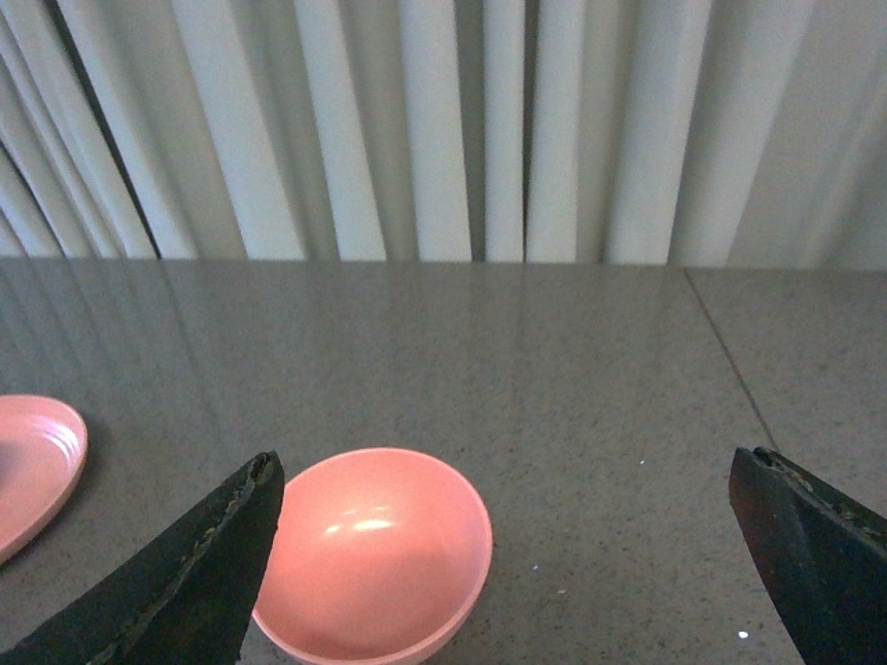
- Is the bowl located at x=380, y=557 sitting left or right of the fingertips?
[A] left
[B] right
- [A] left
- What's the z-distance of the bowl located at x=380, y=557 from the camera?
[A] 354 mm
[B] 514 mm
- [A] 354 mm
- What up/down adjustment of the end effector, in its own frame, centers it on the bowl located at x=380, y=557?
[A] down: 229 mm
[B] up: 229 mm
- [A] down: 229 mm
